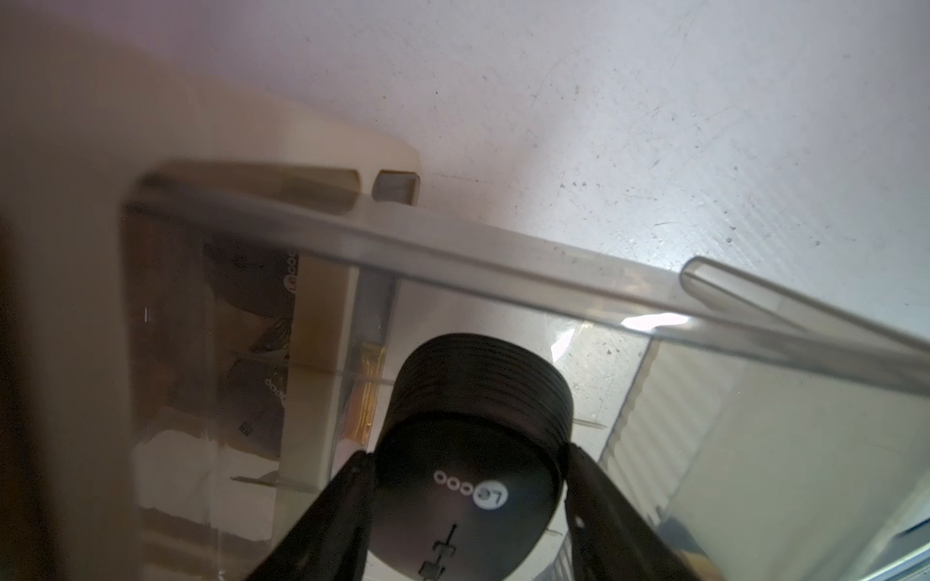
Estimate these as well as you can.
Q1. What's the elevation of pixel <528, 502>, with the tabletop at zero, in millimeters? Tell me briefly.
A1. Its height is 120mm.

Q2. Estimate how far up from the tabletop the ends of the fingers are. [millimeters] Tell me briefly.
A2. The tips are 110mm up.

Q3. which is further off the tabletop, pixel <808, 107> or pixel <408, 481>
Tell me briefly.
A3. It's pixel <408, 481>.

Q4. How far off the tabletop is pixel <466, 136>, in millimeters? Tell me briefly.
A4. Its height is 0mm.

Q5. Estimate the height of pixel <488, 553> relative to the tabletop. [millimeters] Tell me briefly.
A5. Its height is 119mm.

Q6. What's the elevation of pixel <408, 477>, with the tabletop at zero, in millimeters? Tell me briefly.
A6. It's 119mm up.

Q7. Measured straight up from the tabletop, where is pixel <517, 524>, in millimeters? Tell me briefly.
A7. Its height is 119mm.

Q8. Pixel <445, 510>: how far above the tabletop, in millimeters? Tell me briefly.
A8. Its height is 119mm.

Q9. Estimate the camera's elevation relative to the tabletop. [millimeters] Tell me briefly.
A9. The camera is at 187mm.

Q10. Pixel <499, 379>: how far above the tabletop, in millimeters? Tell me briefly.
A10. Its height is 109mm.

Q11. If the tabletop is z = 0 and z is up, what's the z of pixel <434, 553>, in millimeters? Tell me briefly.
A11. It's 119mm up.

